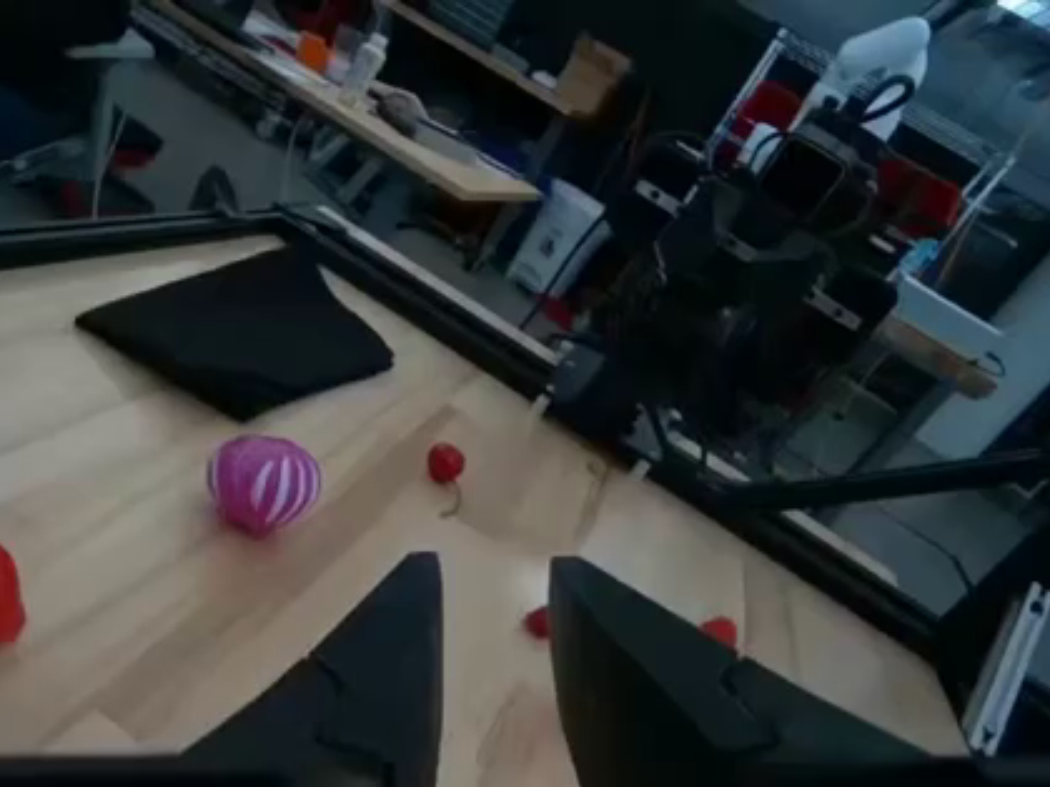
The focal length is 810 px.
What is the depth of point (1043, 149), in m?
4.426
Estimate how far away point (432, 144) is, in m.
2.330
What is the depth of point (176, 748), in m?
0.287
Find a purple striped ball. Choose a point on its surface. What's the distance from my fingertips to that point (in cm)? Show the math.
Where the fingertips would meet: pixel (496, 601), depth ≈ 11.0 cm
Purple striped ball: pixel (264, 482), depth ≈ 37.9 cm
Forward = object depth − fingertip depth = 37.9 − 11.0 = 26.9 cm
Right of the fingertips ≈ -8.3 cm
Down from the fingertips ≈ -0.8 cm
Straight-line distance = √(forward² + right² + down²) = √(26.9² + (-8.3)² + (-0.8)²) = 28.2 cm
